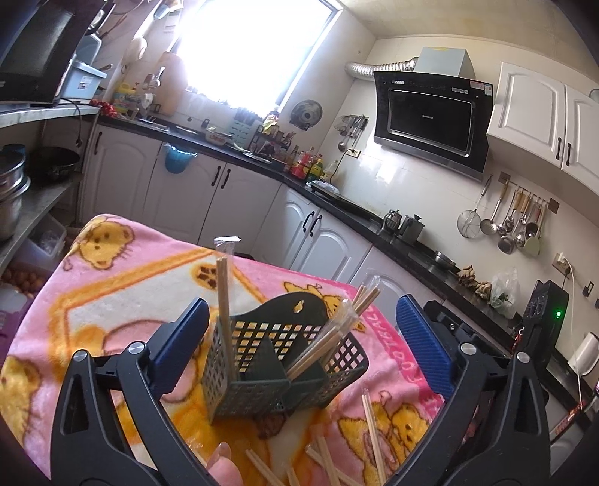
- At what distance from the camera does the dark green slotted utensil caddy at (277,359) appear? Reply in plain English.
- 21.1 cm or so.
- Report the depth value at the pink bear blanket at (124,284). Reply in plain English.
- Roughly 29.9 cm from the viewpoint.
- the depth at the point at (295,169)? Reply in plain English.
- I'd estimate 177.8 cm.
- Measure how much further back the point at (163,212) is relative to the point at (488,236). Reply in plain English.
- By about 23.2 cm.
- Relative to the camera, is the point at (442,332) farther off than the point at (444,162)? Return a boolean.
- false
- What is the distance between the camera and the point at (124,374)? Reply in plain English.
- I'd say 4.8 cm.
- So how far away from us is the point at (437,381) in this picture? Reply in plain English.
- Estimated at 6.4 cm.
